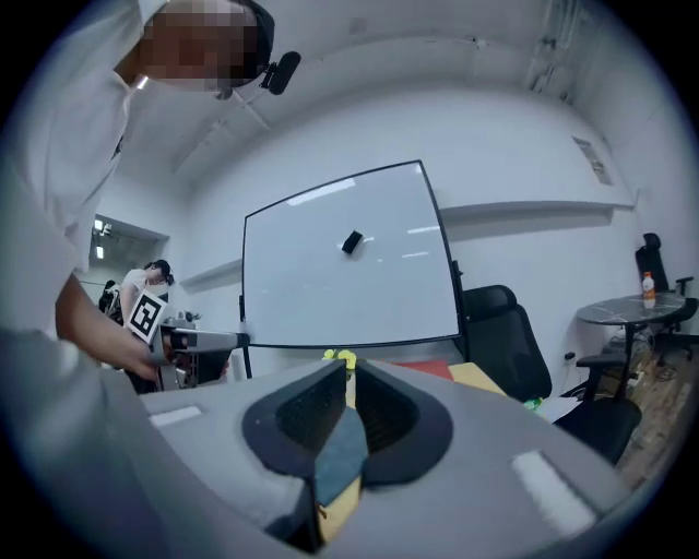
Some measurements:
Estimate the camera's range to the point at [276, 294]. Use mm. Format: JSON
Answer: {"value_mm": 897}
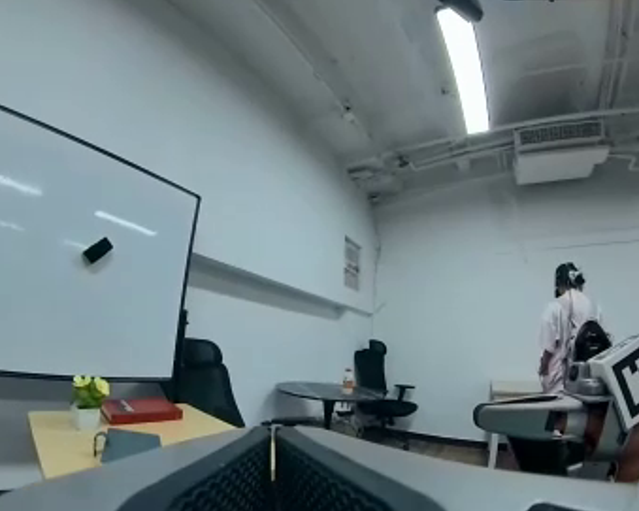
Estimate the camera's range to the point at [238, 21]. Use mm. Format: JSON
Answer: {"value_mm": 1733}
